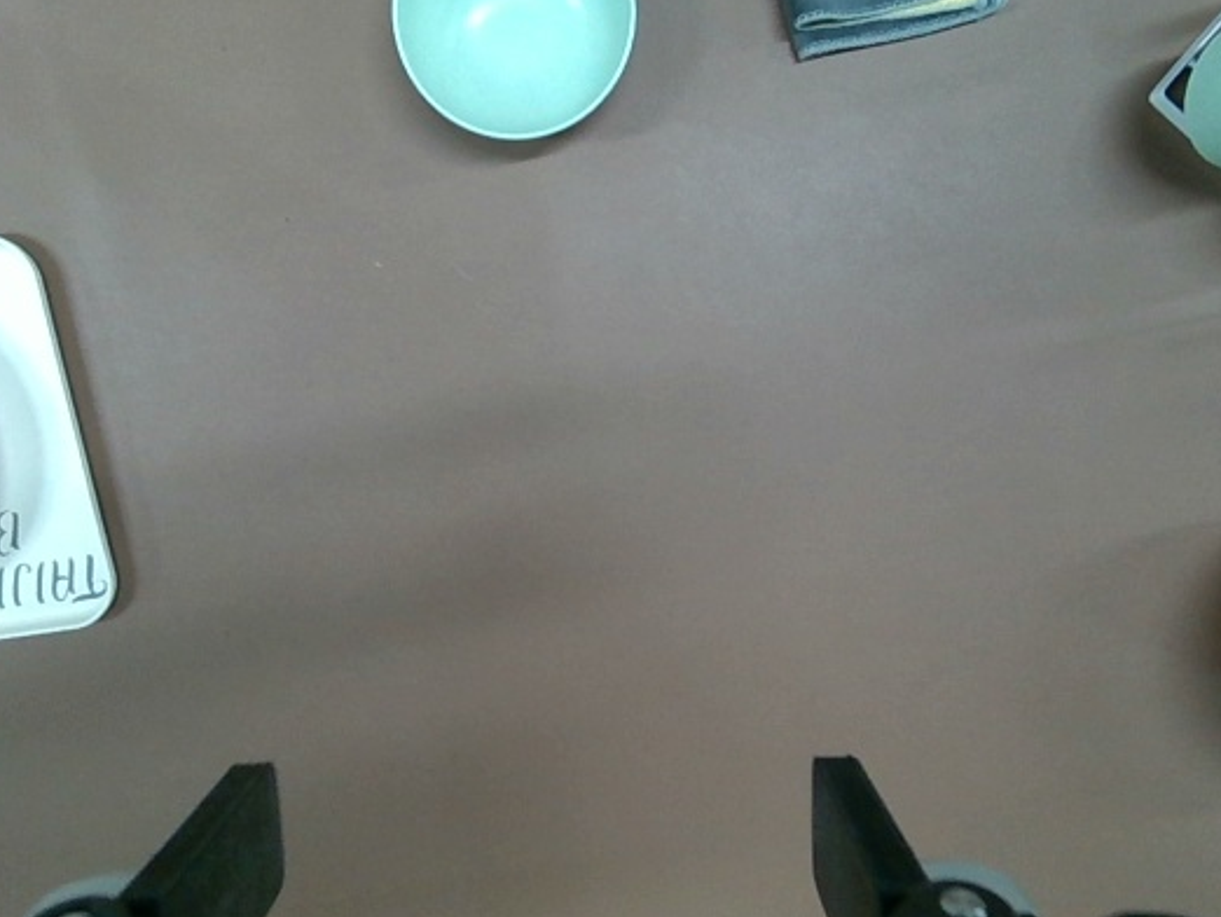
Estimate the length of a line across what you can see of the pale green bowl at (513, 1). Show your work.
True span ≈ 13.5 cm
Edge pixels: (394, 11), (635, 11)
Span in the image = 635 - 394 = 241 px
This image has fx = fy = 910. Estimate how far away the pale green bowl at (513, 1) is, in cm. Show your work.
Distance = focal length × true span / span in the image = 910 × 13.5 / 241 = 51.0 cm
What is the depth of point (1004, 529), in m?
0.585
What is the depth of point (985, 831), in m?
0.620
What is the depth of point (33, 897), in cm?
65.8
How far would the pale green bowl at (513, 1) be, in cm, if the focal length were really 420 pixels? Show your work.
Distance = focal length × true span / span in the image = 420 × 13.5 / 241 = 23.5 cm
